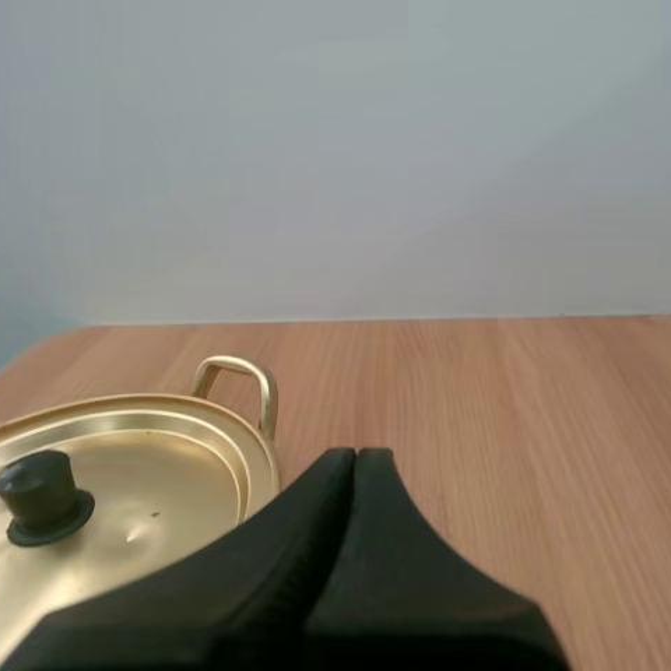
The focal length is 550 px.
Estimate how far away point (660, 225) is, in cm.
46.5
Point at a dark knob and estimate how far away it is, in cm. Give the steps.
Location: (42, 498)
Edges: (28, 456), (58, 539)
Span in the image = √((58 − 28)² + (539 − 456)²) = 88 px
True span ≈ 3.2 cm
Depth = focal length × true span ÷ span in the image = 550 × 3.2 ÷ 88 = 20.0 cm
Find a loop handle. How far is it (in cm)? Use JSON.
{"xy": [239, 385], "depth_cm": 41.4}
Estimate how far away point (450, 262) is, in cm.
48.3
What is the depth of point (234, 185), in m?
0.449
